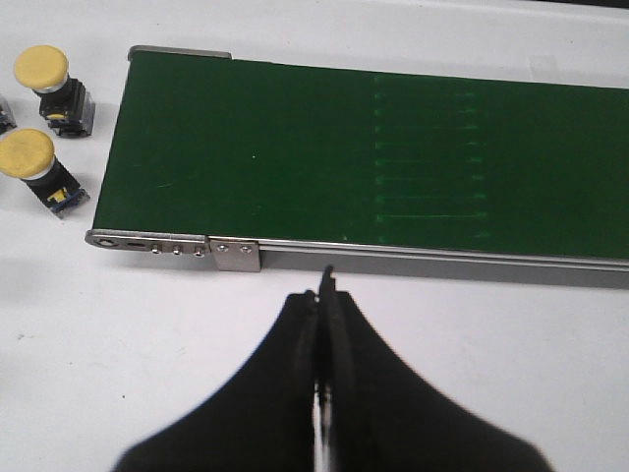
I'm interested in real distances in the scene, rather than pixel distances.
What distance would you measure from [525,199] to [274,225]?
18.4 centimetres

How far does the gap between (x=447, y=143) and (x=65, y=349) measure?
1.060 feet

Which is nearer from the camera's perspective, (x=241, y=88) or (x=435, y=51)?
(x=241, y=88)

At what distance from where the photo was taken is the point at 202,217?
0.330 m

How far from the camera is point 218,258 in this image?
1.172 feet

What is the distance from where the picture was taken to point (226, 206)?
0.335 metres

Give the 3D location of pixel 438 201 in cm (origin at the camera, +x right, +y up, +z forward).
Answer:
(8.9, 0.9, 34.8)

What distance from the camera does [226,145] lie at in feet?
1.160

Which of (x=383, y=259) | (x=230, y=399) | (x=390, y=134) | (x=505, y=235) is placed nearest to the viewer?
(x=230, y=399)

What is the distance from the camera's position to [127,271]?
1.253 feet

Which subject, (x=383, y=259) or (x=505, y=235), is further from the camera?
(x=383, y=259)

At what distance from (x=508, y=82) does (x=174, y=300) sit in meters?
0.319

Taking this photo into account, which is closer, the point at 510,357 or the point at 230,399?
the point at 230,399

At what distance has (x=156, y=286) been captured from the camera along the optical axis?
379 mm

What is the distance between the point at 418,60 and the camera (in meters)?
0.488

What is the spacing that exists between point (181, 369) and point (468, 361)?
0.715 feet

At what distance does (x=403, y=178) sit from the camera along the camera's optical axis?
35.4cm

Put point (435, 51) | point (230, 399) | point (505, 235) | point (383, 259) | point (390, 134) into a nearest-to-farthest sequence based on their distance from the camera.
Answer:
1. point (230, 399)
2. point (505, 235)
3. point (390, 134)
4. point (383, 259)
5. point (435, 51)

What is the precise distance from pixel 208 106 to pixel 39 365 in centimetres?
22.5

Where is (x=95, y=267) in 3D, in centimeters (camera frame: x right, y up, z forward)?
(-17.3, -4.2, 38.1)

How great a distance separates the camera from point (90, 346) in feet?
1.176

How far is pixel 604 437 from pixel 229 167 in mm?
342

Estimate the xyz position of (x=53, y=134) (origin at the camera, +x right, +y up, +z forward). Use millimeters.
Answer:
(-228, 70, 423)
